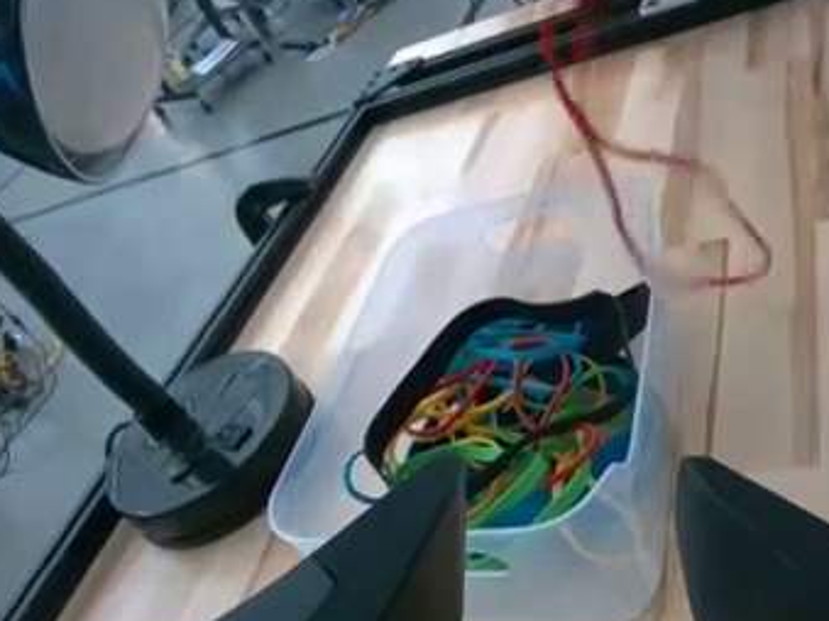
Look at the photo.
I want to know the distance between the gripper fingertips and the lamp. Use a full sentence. The separation between the fingertips and the lamp measures 26.9 centimetres.
